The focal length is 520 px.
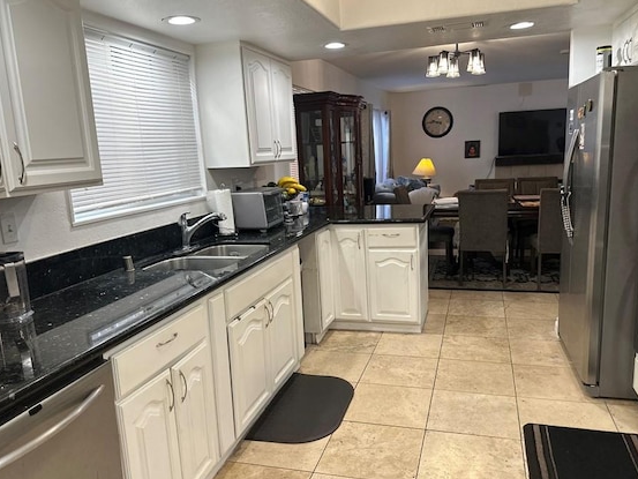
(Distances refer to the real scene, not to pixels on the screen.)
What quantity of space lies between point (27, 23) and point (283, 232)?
193 centimetres

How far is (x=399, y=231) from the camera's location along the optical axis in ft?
12.2

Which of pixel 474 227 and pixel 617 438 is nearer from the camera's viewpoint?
pixel 617 438

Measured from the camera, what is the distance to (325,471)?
90.8 inches

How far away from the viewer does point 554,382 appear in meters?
3.06

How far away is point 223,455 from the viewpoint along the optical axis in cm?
228

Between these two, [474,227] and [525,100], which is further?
[525,100]

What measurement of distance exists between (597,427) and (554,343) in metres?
1.11

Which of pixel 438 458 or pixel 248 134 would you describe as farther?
pixel 248 134

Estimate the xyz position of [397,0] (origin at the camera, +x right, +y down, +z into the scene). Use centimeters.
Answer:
(47, -142, 316)

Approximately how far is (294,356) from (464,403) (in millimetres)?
1014

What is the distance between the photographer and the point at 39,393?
1.34 m

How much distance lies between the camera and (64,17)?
190cm

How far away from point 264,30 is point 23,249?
6.01 feet

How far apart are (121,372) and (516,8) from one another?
2.76m

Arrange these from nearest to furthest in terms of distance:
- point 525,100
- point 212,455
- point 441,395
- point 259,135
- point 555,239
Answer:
point 212,455, point 441,395, point 259,135, point 555,239, point 525,100

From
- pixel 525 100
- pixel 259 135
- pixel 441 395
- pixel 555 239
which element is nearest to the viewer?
pixel 441 395

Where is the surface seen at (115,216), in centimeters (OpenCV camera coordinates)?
(-101, -11, 262)

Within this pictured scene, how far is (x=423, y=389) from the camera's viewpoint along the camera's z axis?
9.99 feet

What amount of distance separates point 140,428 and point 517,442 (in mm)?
1738

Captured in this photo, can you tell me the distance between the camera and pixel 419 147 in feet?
33.8

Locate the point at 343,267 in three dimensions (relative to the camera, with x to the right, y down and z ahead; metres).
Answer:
(0.18, 0.21, 3.91)

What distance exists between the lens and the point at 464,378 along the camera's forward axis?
3173 millimetres
